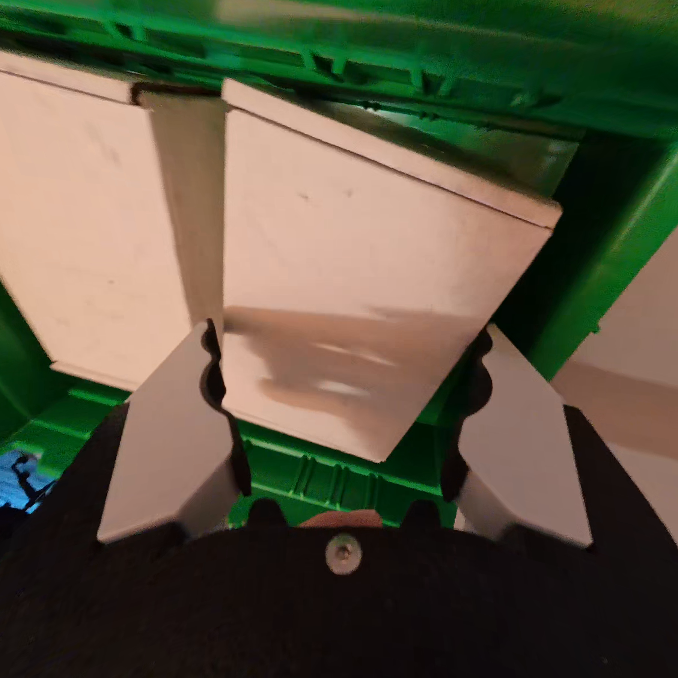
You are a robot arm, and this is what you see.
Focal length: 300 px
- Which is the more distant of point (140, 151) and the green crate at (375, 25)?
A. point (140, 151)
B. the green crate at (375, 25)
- A.
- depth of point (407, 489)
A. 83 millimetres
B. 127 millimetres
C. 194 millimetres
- C.
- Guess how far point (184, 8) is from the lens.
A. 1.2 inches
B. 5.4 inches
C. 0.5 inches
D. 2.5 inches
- D.
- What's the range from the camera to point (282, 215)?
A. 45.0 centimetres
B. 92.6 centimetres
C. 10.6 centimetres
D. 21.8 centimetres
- C.
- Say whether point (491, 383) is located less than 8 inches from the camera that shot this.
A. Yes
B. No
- A.
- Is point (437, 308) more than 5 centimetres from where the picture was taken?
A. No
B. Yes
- B.
